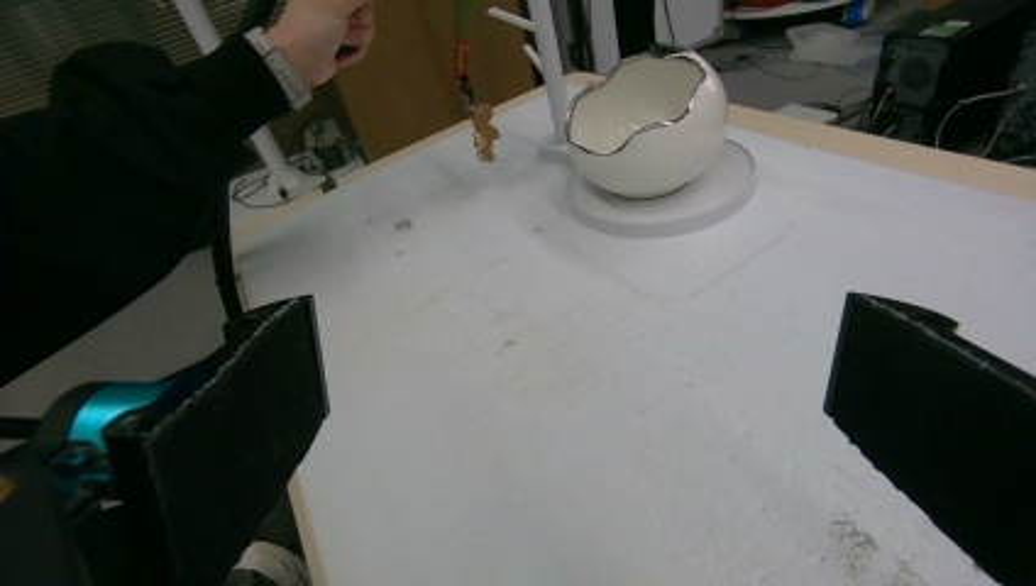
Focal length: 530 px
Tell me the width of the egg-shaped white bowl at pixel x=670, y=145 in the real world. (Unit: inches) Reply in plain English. Best guess: 5.0 in.
